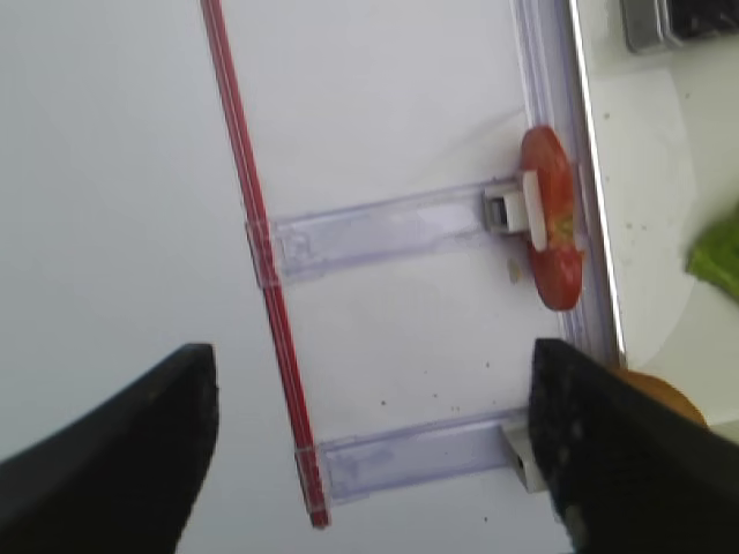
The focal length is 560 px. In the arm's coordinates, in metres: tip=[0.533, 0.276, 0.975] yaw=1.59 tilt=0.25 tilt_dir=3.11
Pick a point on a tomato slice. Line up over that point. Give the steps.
Tomato slice: pixel (555, 266)
Where the gripper would land: (365, 254)
Error right in the image ≈ 0.090 m
Error up in the image ≈ 0.000 m
Image right, in the arm's axes = (cos(yaw), sin(yaw)) = (cos(1.59), sin(1.59)) = (-0.019, 1.000)
Image up, in the arm's axes = (-sin(yaw), cos(yaw)) = (-1.000, -0.019)
Move = error right * image right + error up * image up = 0.090 * (-0.019, 1.000) + 0.000 * (-1.000, -0.019) = (-0.002, 0.090) m
Goal = tip + move = (0.533, 0.276) + (-0.002, 0.090) = (0.531, 0.366) m
Distance to move = sqrt((-0.002)^2 + 0.090^2) = 0.090 m
Lined up to begin with (within 0.02 m)? 0.090 >= 0.02, so no
